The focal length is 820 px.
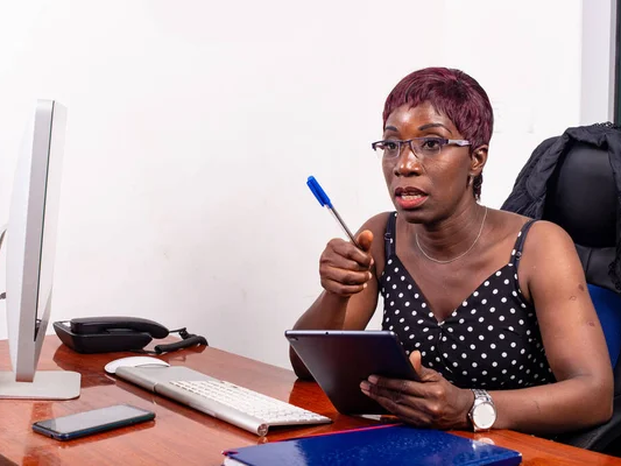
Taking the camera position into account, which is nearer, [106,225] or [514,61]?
[106,225]

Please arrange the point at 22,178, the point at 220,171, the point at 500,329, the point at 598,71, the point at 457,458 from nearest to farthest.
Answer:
the point at 457,458 < the point at 22,178 < the point at 500,329 < the point at 220,171 < the point at 598,71

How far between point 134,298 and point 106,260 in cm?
14

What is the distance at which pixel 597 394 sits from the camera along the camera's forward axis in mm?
1369

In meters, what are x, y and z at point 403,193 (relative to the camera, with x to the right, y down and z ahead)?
(0.17, -0.07, 1.53)

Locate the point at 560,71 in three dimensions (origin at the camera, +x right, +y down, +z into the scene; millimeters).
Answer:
(848, -546, 2784)

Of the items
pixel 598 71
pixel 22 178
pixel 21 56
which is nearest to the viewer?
pixel 22 178

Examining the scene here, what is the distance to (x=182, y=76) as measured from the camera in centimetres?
230

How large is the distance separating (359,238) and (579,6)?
1741 millimetres

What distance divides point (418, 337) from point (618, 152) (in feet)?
1.93

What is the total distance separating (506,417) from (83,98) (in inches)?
54.4

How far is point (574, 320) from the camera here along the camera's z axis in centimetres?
145

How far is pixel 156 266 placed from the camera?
2274mm

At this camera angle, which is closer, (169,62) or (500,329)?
(500,329)

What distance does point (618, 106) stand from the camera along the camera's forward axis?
2.85 metres

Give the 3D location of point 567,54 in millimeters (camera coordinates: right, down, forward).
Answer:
(866, -601, 2765)

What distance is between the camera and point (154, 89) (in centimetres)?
224

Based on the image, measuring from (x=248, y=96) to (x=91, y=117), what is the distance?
1.67ft

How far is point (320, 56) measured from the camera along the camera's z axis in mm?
2633

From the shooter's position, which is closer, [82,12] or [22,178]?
[22,178]

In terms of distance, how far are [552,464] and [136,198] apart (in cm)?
145

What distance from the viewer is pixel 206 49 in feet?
7.71

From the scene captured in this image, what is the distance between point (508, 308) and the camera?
5.21 feet
